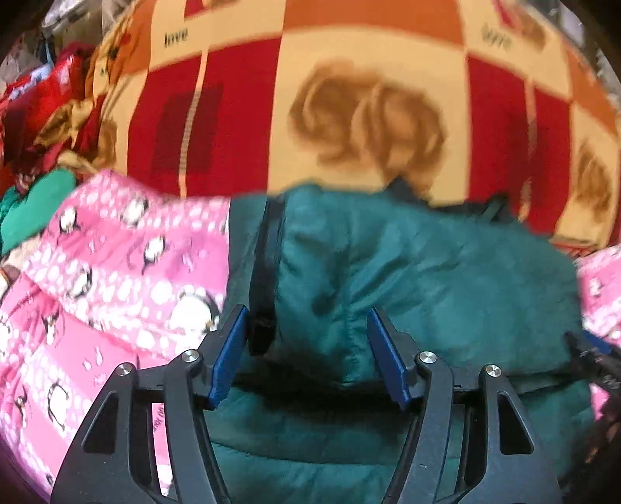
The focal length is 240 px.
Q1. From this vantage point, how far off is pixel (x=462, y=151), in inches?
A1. It's about 9.6 in away.

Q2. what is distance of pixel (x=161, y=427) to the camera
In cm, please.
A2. It's 11.5 cm away.

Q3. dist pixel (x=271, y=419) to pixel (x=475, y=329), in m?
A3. Roughly 0.136 m in a straight line.

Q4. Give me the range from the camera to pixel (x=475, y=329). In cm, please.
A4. It's about 11.8 cm away.

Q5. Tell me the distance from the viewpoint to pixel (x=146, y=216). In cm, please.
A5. Around 27.7 cm.

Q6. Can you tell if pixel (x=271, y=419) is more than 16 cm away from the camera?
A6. No

